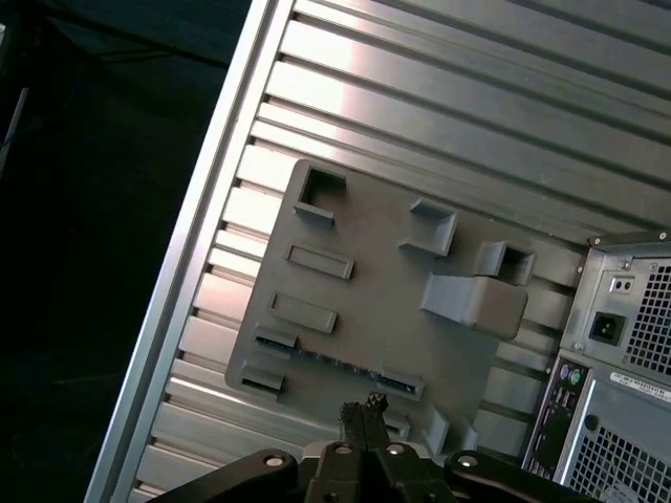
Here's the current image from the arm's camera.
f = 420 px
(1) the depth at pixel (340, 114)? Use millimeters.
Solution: Approx. 368 mm
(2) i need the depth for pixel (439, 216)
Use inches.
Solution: Approx. 13.4 in
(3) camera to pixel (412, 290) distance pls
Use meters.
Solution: Approx. 0.358 m
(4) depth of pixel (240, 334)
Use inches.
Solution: Approx. 14.0 in
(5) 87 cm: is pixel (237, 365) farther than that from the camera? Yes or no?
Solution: No
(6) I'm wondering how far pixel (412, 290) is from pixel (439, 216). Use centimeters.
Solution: Approx. 6.8 cm
